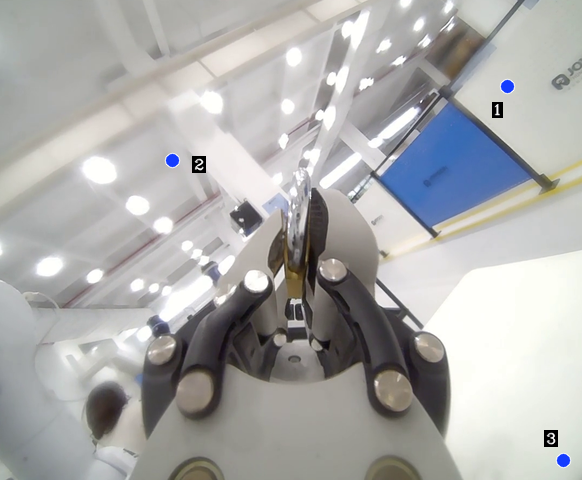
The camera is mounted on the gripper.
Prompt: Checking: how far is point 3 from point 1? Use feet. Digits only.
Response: 7.7

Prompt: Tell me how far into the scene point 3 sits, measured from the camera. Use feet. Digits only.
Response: 0.7

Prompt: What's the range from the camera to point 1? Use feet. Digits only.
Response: 5.5

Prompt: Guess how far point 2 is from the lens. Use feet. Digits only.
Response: 13.7

